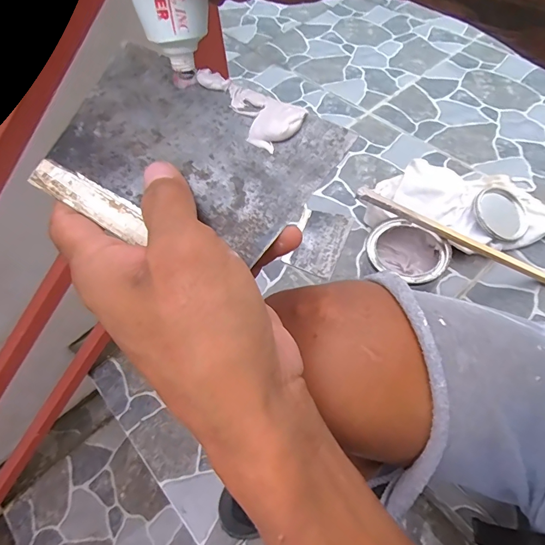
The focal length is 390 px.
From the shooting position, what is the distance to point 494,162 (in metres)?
0.735

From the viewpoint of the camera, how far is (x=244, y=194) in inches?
6.74

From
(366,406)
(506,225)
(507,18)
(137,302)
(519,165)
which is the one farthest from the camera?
(519,165)

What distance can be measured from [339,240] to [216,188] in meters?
0.504

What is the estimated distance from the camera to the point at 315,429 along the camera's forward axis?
15.1 centimetres

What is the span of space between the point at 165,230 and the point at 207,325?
0.036 metres

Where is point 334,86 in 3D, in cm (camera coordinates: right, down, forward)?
(14.1, -42.0, 88.2)

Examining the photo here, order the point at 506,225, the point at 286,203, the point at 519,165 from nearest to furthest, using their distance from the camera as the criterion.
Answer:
1. the point at 286,203
2. the point at 506,225
3. the point at 519,165

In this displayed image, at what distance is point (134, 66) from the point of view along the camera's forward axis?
8.08 inches

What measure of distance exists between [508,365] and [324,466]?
0.522ft

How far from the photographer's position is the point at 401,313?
0.221m

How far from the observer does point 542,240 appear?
2.071ft

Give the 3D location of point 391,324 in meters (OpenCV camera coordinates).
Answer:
(0.065, 0.029, 0.214)

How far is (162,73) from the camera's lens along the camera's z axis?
0.201m

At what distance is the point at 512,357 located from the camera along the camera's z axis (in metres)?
0.246

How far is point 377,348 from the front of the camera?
20.4 cm

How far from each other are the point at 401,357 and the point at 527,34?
211mm

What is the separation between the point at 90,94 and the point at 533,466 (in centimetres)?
37.7

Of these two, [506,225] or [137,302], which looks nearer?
[137,302]

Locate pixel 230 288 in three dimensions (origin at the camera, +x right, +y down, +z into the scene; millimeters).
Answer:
(-14, 5, 131)

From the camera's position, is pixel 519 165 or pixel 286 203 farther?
pixel 519 165

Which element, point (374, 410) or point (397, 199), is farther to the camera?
point (397, 199)

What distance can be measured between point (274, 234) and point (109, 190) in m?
0.083
